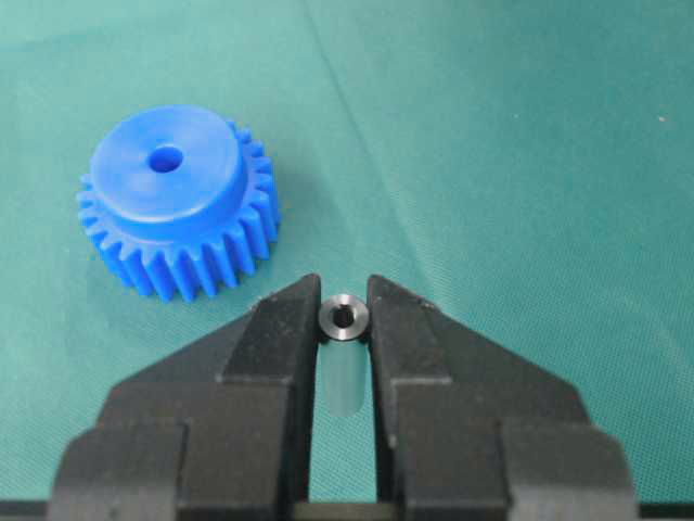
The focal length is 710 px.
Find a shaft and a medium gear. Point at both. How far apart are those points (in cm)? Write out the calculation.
Shaft: pixel (343, 317), depth: about 14.6 cm
Medium gear: pixel (175, 201), depth: about 25.8 cm
Gap across the image: about 7.1 cm
Depth gap = 25.8 - 14.6 = 11.2 cm
Total distance = sqrt(gap across the image^2 + depth gap^2) = sqrt(7.1^2 + 11.2^2) = 13.3 cm
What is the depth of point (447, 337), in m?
0.11
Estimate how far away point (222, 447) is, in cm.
8.1
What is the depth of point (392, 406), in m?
0.10
